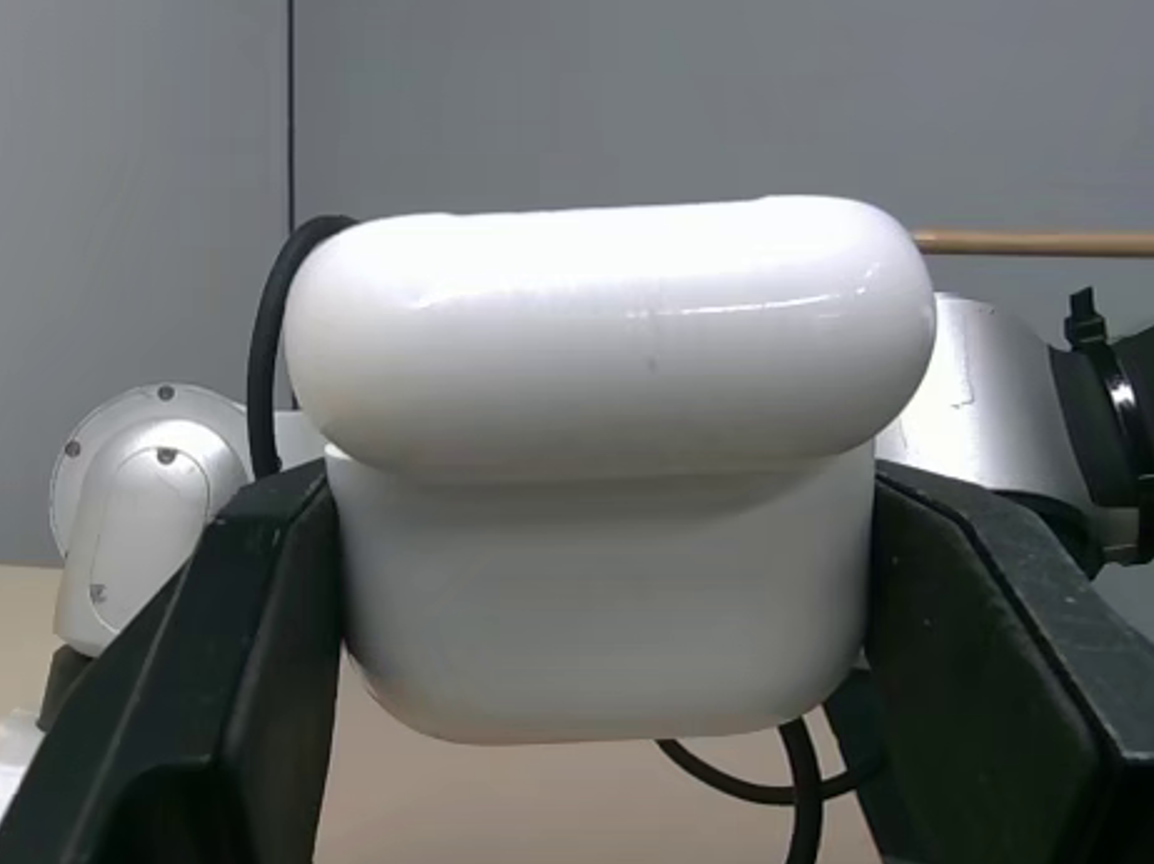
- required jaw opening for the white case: 4.7 cm
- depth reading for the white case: 8.5 cm
